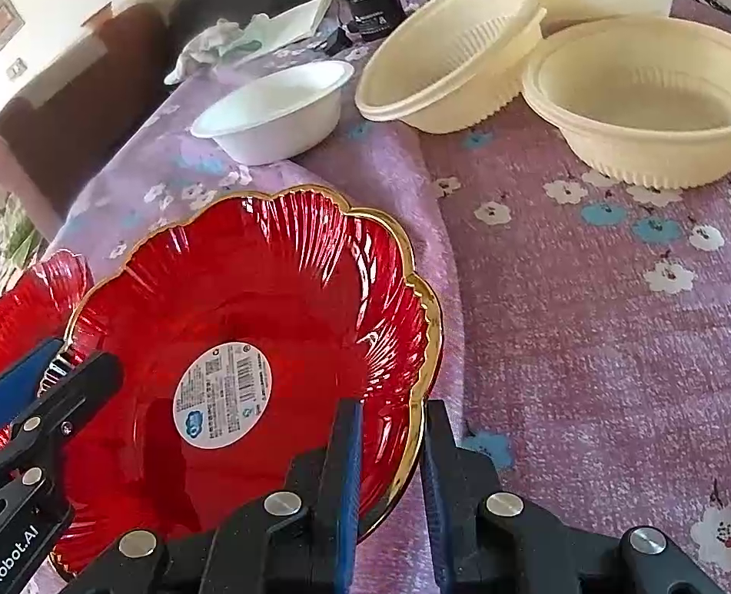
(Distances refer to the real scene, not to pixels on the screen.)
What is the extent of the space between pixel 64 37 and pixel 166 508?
8.402 ft

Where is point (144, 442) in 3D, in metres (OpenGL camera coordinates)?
(-0.087, -0.057, -0.164)

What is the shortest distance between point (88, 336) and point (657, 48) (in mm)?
353

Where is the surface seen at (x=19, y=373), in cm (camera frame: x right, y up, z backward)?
(-14.6, -3.3, -15.8)

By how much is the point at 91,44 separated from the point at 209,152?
148.4cm

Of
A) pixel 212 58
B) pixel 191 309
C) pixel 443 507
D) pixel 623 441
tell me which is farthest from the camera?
pixel 212 58

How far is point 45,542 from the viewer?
9.1 cm

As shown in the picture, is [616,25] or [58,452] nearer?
[58,452]

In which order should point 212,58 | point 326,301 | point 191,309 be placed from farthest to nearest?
point 212,58 > point 191,309 > point 326,301

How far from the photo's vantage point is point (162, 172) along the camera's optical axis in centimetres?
44.6

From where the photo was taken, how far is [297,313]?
0.176 meters

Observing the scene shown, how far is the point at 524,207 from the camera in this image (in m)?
0.227

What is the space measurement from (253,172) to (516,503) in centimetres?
32.2

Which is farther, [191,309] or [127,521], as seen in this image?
[191,309]

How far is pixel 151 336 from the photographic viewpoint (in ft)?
0.626

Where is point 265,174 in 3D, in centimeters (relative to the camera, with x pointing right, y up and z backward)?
(-7.4, 9.0, -33.5)

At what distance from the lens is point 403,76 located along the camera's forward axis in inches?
12.66

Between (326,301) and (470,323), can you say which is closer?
(326,301)

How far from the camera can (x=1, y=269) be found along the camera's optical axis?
5.624ft

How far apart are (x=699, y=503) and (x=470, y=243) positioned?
0.514 ft

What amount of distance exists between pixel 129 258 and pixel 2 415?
3.61 inches

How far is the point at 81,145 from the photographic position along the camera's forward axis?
1.313 meters

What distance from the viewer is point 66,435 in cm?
13.0
